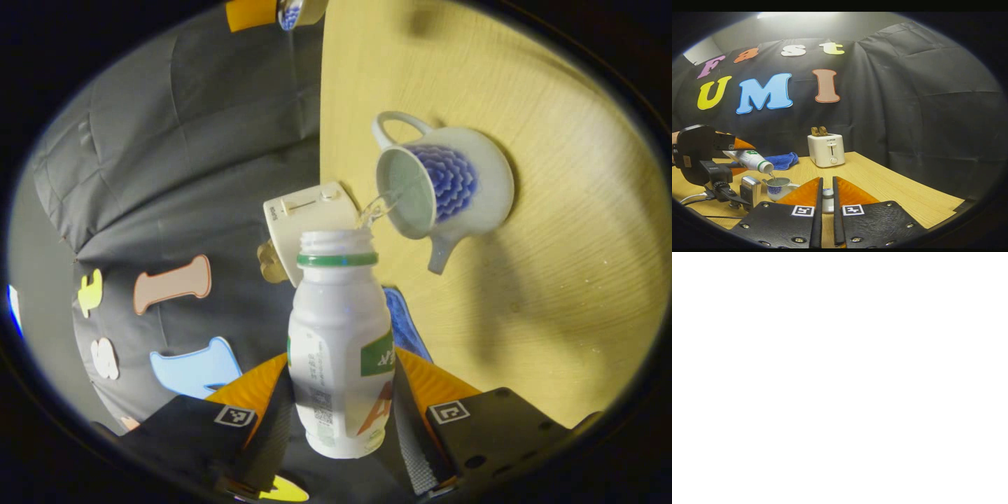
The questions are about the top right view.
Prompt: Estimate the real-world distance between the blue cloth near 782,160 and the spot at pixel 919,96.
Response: It's about 734 mm.

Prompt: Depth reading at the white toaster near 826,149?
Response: Its depth is about 463 mm.

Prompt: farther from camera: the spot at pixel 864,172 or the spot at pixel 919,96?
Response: The spot at pixel 919,96, by depth.

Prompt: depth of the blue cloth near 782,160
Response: Somewhere near 499 mm.

